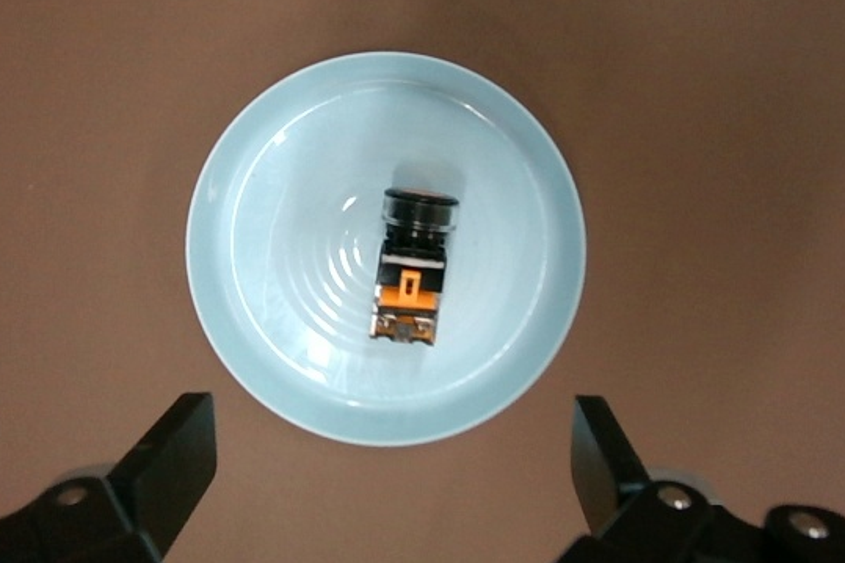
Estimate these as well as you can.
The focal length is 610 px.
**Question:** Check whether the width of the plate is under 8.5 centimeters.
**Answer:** nope

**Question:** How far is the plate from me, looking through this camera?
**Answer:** 29.5 centimeters

